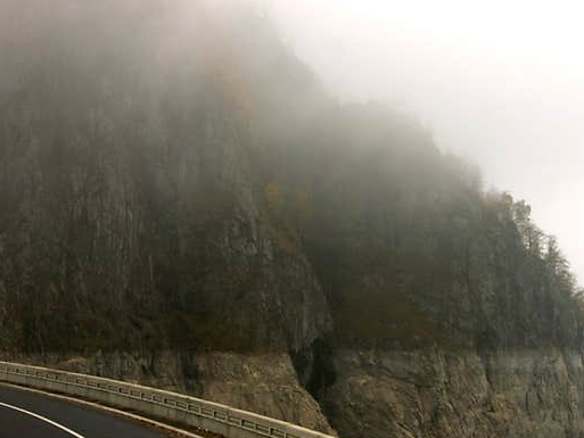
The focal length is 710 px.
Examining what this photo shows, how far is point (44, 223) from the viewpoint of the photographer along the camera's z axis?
72.8m

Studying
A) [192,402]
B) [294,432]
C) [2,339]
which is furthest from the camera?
[2,339]

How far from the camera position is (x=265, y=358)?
77.5 meters

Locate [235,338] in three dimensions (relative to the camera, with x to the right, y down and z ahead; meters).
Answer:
(-6.34, 13.28, 77.56)

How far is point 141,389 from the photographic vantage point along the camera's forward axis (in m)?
29.1

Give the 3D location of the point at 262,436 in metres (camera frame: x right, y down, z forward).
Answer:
(-0.93, 6.87, 21.89)

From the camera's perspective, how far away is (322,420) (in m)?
73.4

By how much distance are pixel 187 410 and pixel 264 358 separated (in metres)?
52.0

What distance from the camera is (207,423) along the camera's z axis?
80.9 ft

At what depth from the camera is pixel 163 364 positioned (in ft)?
239

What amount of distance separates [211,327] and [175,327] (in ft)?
12.9

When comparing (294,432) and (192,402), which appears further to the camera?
(192,402)

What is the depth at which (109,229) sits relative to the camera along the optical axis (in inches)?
2999

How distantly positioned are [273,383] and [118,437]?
175ft

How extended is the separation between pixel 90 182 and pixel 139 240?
8323mm

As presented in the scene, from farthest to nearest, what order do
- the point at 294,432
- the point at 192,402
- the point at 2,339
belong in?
the point at 2,339 → the point at 192,402 → the point at 294,432

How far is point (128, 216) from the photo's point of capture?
257 feet

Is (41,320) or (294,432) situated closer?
(294,432)

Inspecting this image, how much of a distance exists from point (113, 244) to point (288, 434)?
58.6 meters

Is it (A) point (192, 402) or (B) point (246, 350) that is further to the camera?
(B) point (246, 350)

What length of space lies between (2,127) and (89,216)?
13.9 metres

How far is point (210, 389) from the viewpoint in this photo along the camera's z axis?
72754 millimetres

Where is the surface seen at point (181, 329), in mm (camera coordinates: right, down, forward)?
(-12214, 12199, 76846)
